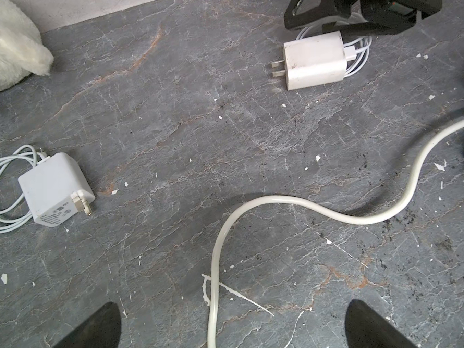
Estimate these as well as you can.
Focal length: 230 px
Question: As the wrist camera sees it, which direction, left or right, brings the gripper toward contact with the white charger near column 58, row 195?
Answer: left

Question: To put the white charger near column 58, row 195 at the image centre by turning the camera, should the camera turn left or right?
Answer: left

